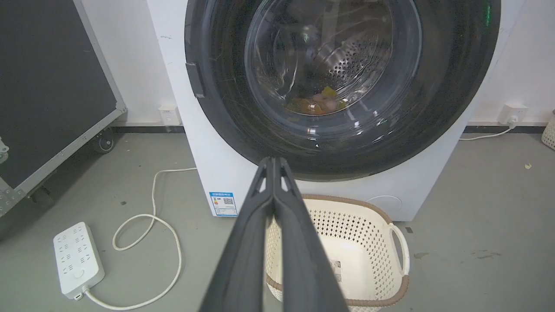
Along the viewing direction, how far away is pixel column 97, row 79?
35.7 inches
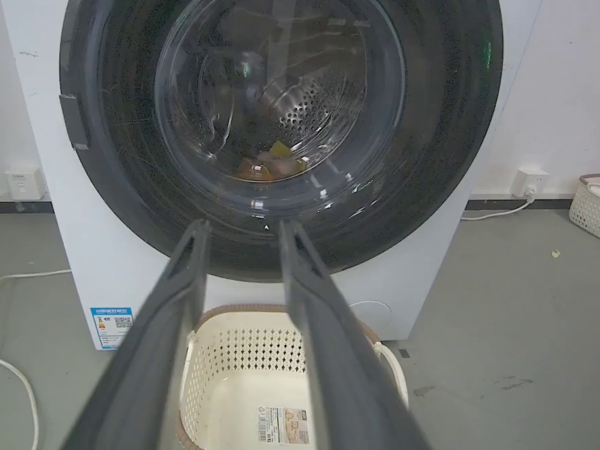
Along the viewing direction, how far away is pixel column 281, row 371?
24.5 inches
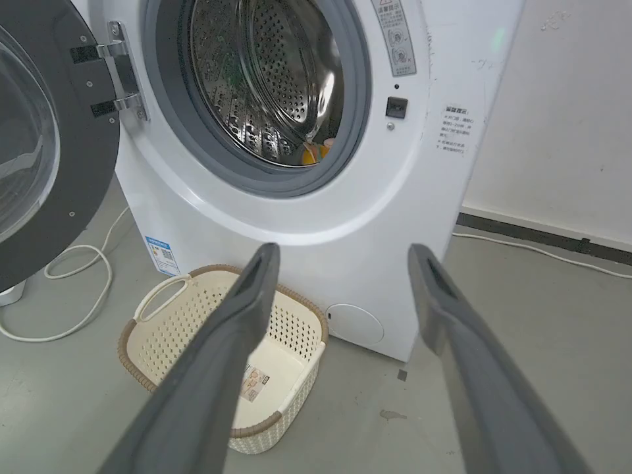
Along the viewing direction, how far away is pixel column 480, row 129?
12.4 inches
